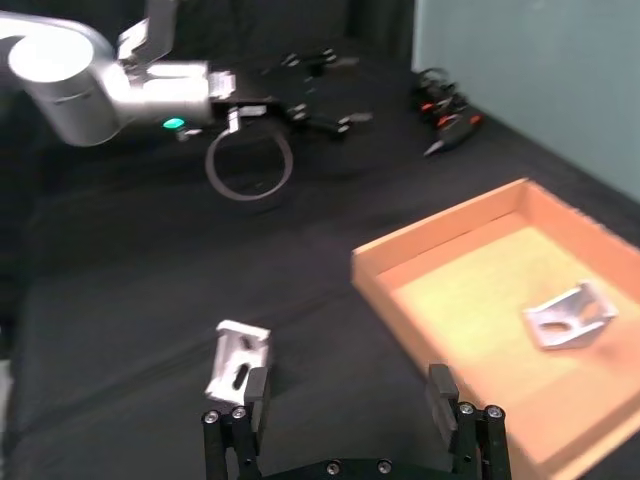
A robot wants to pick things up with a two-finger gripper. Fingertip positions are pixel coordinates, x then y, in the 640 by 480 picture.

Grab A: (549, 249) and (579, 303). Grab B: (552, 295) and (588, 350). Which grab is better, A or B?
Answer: B

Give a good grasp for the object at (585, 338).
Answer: [[542, 283], [603, 366]]

